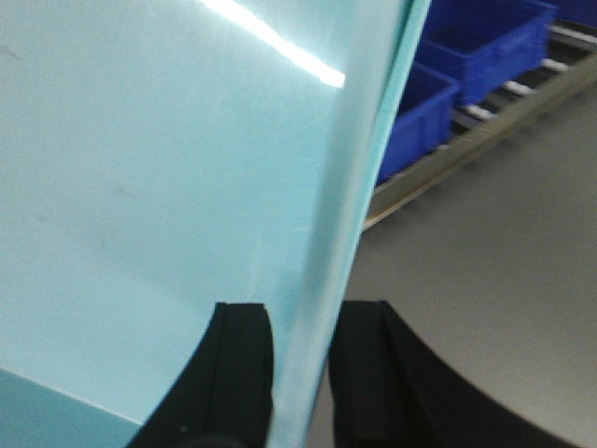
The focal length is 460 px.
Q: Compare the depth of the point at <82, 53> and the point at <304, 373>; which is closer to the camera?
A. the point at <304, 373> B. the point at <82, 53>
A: A.
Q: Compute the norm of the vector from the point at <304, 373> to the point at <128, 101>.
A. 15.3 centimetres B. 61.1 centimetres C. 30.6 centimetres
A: A.
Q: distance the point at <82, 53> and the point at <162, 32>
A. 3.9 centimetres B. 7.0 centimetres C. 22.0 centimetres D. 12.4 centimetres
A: A.
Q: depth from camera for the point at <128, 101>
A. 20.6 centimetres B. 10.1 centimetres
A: A.
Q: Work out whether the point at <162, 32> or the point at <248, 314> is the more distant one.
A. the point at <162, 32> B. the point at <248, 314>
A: A.
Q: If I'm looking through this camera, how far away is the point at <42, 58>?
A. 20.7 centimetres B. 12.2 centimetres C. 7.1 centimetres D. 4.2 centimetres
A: A.
